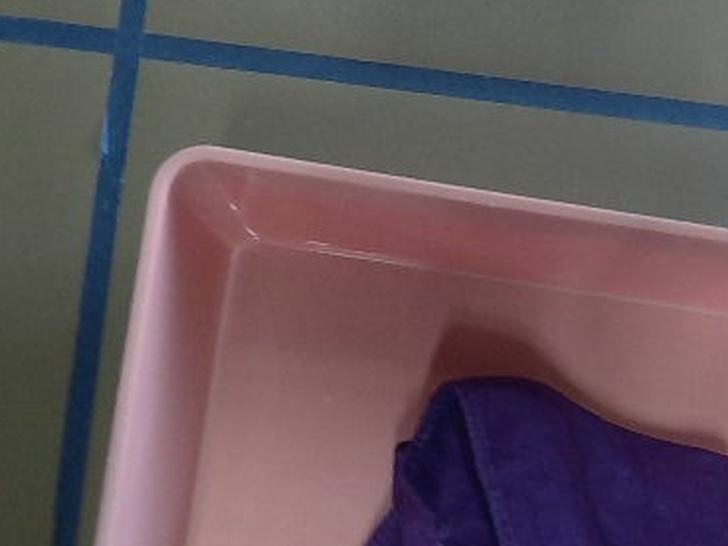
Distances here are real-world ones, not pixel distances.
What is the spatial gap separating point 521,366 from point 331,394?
0.074m

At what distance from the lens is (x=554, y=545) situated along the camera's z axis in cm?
29.7

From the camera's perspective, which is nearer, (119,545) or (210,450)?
(119,545)

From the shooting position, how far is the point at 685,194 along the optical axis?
36.4 centimetres

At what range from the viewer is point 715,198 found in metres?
0.365

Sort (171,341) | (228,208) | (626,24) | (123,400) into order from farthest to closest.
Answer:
(626,24)
(228,208)
(171,341)
(123,400)

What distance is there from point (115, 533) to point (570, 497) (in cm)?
15.0

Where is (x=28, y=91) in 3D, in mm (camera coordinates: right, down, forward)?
(-131, -70, 363)

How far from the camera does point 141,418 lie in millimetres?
256

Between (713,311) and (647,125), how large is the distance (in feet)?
0.258

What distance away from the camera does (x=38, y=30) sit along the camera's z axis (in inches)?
14.38

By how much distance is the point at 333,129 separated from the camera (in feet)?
1.193

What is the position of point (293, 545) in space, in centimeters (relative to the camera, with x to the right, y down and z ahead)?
(-2.6, 10.3, 34.3)

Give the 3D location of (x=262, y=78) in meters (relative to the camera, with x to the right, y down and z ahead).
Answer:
(-0.040, -0.077, 0.365)

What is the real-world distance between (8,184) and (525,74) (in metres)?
0.207

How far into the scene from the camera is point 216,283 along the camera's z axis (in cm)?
33.5

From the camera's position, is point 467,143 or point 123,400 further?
point 467,143

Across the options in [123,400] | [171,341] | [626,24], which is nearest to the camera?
[123,400]

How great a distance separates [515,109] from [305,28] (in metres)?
0.089

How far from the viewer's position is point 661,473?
0.333m

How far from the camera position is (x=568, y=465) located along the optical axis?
12.34 inches

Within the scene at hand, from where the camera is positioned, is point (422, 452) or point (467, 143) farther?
point (467, 143)

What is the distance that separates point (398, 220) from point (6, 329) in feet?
0.536
